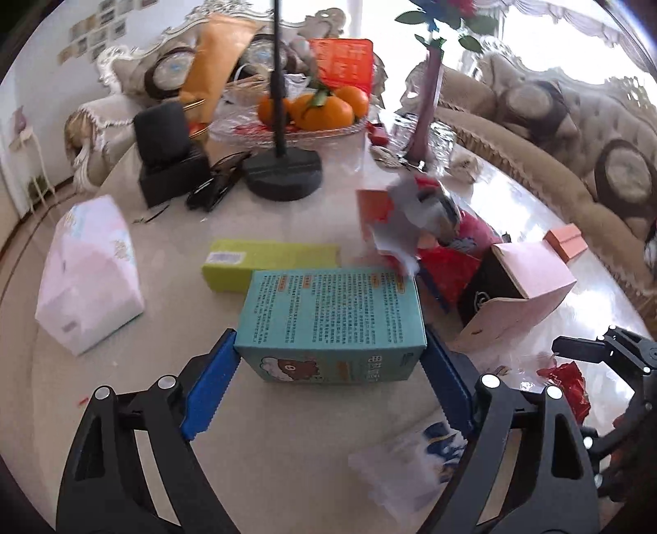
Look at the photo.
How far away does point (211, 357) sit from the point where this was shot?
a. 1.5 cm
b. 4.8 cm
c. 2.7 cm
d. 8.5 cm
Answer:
d
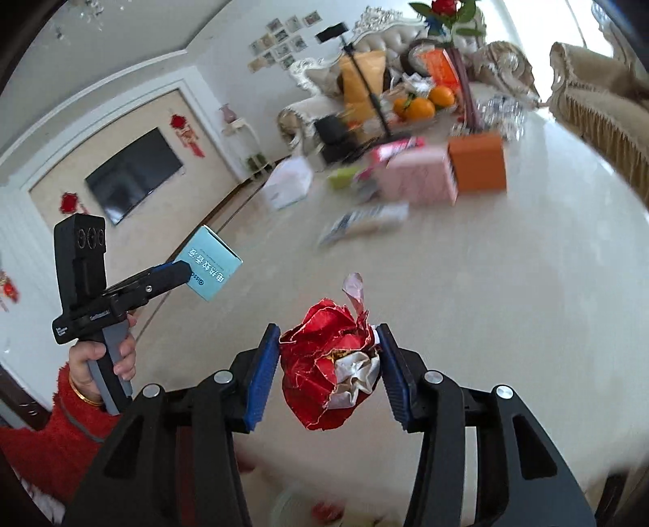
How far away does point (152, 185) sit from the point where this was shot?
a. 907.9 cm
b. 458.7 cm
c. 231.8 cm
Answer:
c
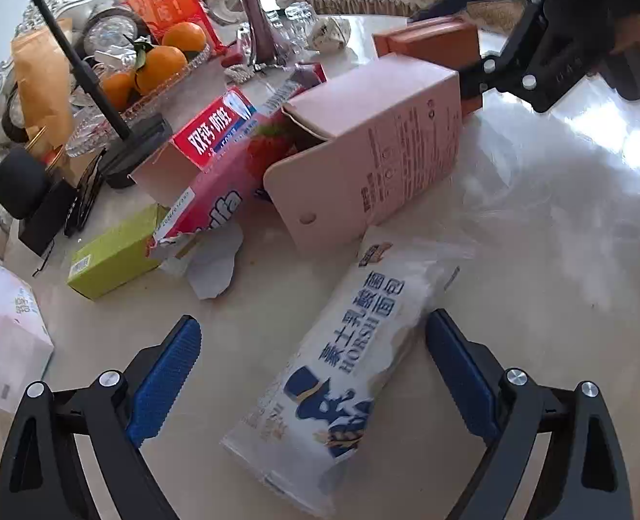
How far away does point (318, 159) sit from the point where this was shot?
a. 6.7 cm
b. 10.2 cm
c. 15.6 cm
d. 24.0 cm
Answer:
b
